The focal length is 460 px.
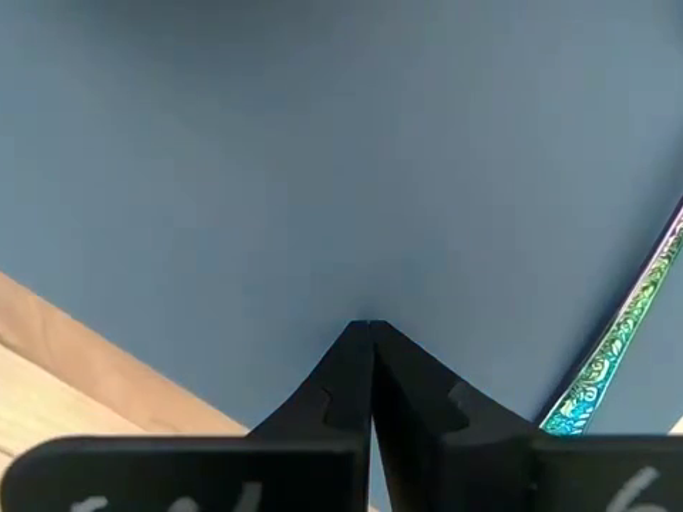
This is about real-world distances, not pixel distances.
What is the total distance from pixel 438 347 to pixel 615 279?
0.046 meters

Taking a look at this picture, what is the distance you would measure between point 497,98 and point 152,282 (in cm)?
9.2

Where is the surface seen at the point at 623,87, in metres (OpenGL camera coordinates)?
(0.064, 0.038, -0.106)

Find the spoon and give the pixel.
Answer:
(639, 300)

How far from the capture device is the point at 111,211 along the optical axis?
107mm

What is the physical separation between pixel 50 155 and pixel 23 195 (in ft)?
0.038

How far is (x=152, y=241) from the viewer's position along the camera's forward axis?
10.9 cm

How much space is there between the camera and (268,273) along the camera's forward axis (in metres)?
0.112

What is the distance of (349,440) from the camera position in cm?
3.5

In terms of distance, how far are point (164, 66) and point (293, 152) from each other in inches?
1.38

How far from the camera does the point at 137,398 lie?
11.4 cm

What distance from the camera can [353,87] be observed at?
0.346 feet

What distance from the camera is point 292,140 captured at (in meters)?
0.107

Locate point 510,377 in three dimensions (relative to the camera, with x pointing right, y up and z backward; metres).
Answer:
(0.043, -0.031, -0.119)

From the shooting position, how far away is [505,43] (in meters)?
0.104
